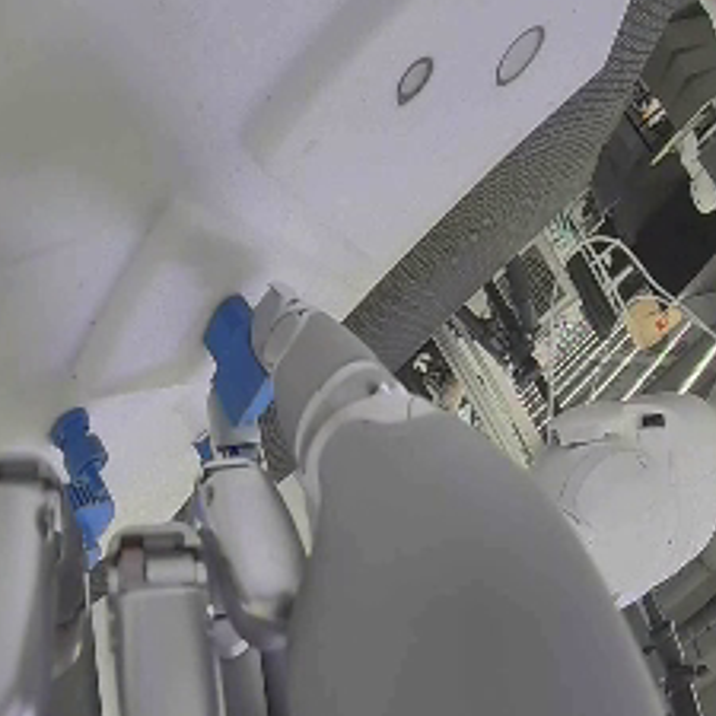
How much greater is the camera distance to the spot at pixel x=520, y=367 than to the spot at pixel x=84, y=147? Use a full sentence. Subtracting the depth of the spot at pixel x=84, y=147 from that of the spot at pixel x=520, y=367 gives 65.1 cm.
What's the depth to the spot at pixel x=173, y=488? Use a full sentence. The z-distance from the camera to the spot at pixel x=173, y=488 is 24.7 cm.
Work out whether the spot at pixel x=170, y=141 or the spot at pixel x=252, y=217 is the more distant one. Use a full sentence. In this photo, of the spot at pixel x=170, y=141 and the spot at pixel x=252, y=217, the more distant one is the spot at pixel x=252, y=217.
